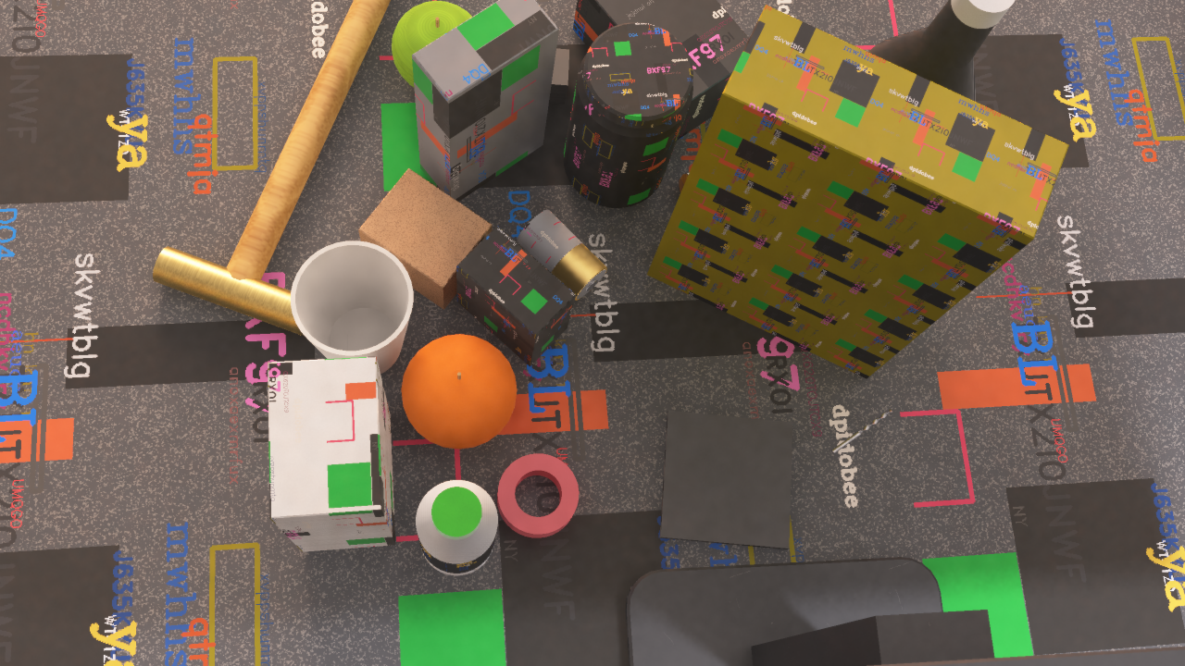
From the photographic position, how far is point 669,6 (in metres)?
0.93

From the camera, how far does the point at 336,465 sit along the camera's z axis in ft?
2.36

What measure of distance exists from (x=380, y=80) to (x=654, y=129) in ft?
0.81

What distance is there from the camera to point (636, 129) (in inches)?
32.41

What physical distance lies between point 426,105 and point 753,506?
0.35 meters

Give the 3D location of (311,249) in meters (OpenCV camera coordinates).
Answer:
(-0.203, -0.060, 0.915)

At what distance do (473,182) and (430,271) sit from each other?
0.301 feet

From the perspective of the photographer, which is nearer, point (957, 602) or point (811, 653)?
point (811, 653)

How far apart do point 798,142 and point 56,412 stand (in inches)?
21.04

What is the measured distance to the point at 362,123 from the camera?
3.107 ft

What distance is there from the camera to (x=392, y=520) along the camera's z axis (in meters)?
0.84

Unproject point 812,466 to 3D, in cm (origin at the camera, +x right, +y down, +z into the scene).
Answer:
(15.7, 9.5, 90.4)

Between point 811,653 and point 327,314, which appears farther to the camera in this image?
point 327,314

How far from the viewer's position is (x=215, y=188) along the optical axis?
3.021ft

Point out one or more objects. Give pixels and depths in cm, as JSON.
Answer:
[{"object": "box", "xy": [483, 94], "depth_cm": 80.1}, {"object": "jar", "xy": [627, 114], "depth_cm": 80.8}]

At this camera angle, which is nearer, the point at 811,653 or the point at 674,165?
the point at 811,653

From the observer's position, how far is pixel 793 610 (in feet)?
2.83

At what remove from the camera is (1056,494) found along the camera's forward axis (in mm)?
916
